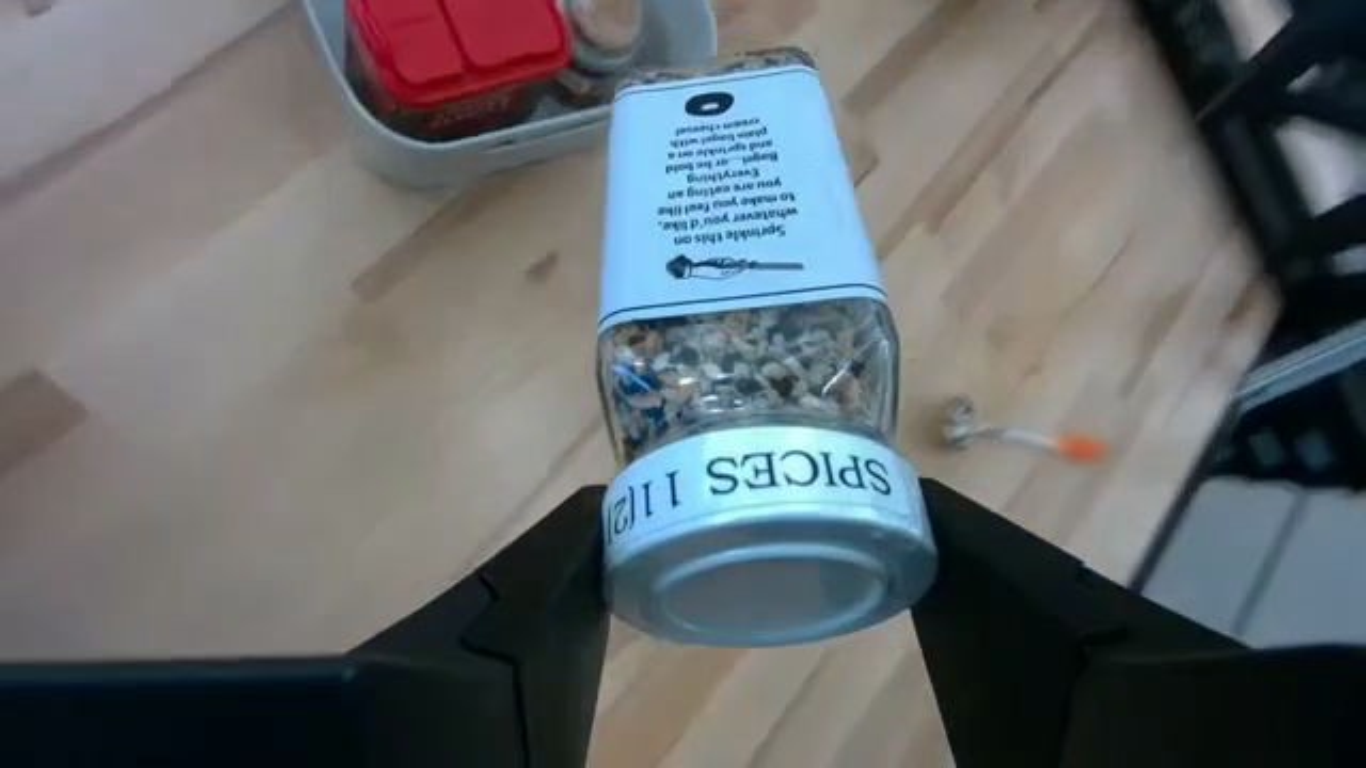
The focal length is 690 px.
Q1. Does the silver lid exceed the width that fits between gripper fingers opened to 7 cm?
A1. Nope.

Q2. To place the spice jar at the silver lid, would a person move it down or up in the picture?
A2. Down.

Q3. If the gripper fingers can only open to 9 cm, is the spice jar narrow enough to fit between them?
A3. Yep.

